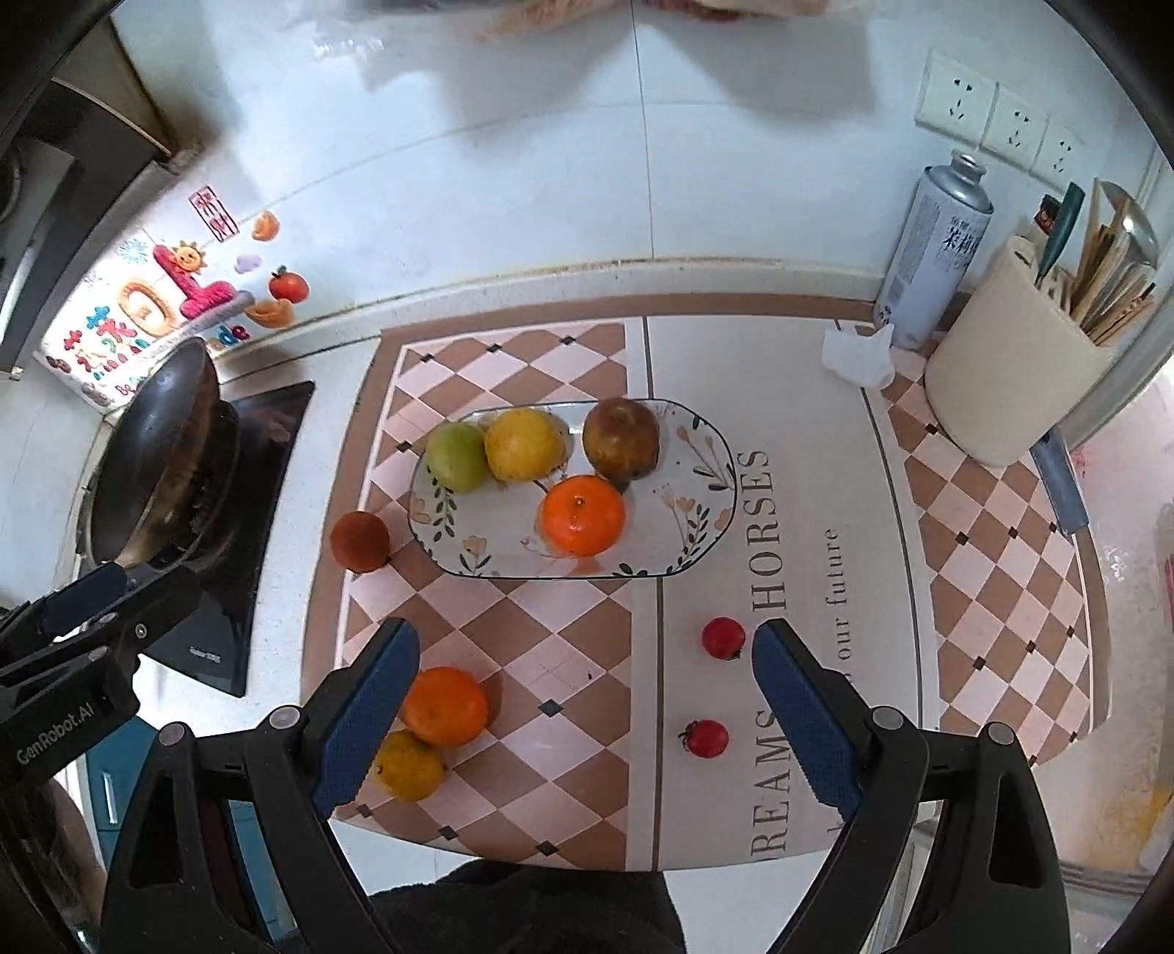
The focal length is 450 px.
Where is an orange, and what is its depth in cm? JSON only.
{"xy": [580, 514], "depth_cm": 33.0}
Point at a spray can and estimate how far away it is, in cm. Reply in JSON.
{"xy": [902, 303], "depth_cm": 36.9}
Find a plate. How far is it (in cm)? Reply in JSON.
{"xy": [483, 531], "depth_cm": 38.7}
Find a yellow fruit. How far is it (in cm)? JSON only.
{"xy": [409, 766], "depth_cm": 27.4}
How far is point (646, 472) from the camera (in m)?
0.36
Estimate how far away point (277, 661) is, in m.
0.37
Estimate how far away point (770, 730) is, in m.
0.30
